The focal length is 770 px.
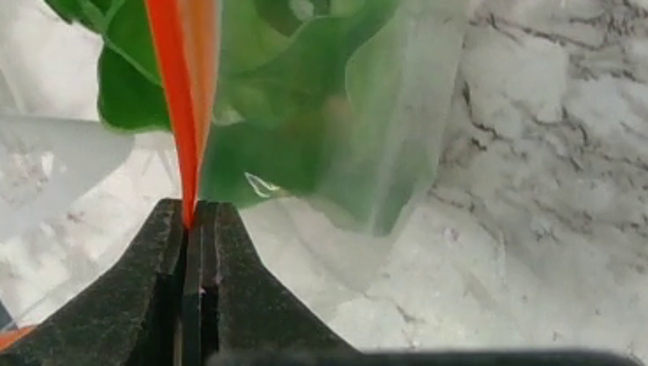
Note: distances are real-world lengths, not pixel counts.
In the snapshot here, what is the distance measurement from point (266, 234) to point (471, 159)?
0.324 ft

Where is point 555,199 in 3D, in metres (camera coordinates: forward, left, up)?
(0.286, -0.082, -0.005)

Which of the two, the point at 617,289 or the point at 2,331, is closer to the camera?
the point at 617,289

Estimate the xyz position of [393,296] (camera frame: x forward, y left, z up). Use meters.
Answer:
(0.313, -0.026, -0.044)

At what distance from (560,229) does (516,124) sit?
0.138 ft

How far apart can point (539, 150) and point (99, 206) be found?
234 millimetres

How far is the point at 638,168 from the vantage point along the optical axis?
273mm

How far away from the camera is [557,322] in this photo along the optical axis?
28.0 centimetres

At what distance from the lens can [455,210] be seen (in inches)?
11.98

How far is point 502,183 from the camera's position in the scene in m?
0.296

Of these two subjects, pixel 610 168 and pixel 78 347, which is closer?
pixel 78 347

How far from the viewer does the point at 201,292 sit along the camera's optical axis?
99 millimetres

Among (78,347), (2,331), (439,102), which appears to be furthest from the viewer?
(2,331)

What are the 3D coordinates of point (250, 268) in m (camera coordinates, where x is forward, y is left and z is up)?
(0.106, 0.010, -0.012)

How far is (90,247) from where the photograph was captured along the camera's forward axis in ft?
1.335

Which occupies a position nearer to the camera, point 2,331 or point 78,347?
point 78,347

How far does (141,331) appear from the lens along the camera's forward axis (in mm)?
84

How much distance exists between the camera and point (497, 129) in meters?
0.299

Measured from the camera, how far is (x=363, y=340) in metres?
0.318

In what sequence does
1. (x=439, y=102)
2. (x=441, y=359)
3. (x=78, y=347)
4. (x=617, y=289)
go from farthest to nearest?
(x=439, y=102), (x=617, y=289), (x=78, y=347), (x=441, y=359)

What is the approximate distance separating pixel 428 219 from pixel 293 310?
0.729 feet

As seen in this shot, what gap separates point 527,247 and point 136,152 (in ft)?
0.685

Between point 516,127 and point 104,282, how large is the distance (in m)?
0.223
